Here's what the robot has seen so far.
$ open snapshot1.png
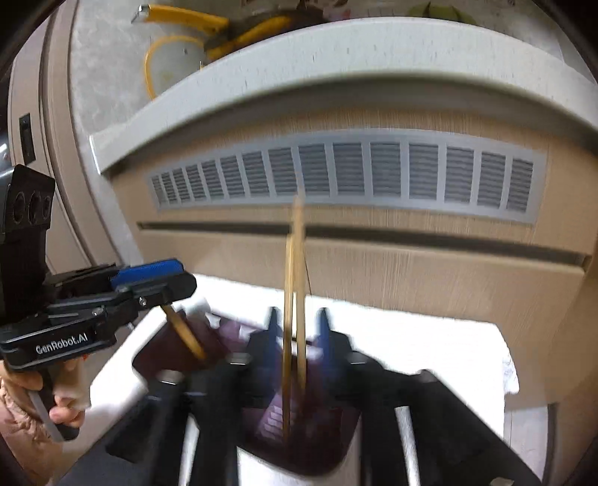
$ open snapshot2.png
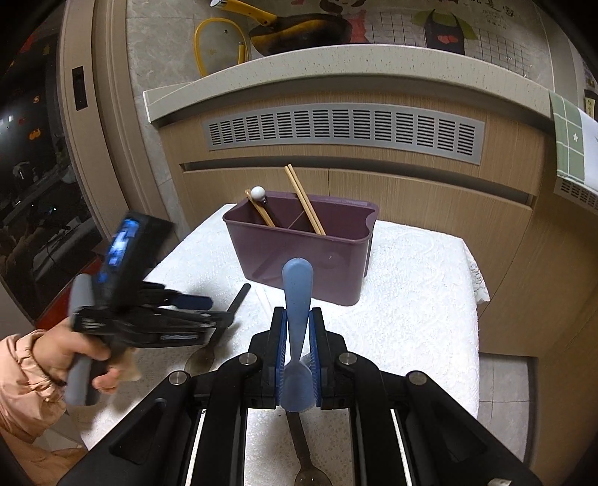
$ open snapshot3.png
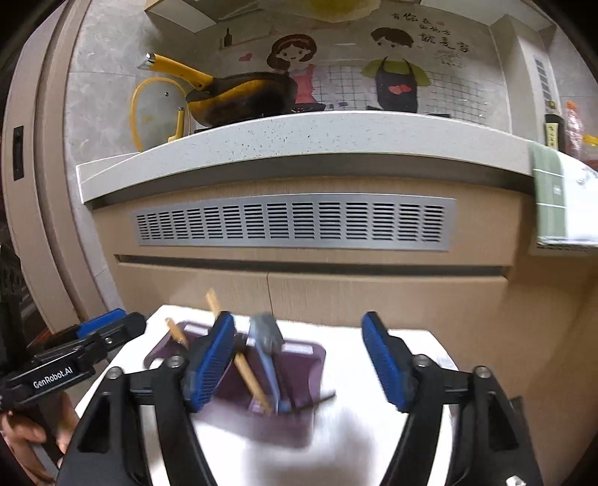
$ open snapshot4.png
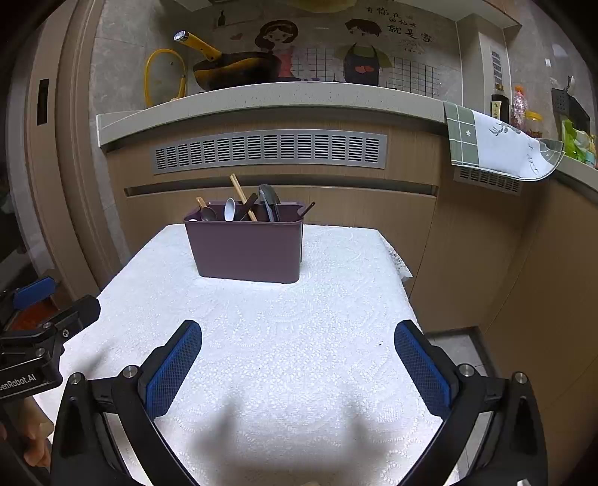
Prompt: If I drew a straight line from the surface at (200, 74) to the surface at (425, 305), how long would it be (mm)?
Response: 1059 mm

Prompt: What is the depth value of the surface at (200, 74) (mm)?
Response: 517 mm

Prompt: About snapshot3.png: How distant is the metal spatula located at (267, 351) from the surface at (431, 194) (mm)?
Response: 284 mm

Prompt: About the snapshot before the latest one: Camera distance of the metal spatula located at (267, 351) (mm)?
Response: 217 mm

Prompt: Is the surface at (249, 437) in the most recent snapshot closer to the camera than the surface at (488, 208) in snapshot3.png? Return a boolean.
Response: True

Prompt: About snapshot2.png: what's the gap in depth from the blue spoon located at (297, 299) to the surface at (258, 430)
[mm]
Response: 58 mm

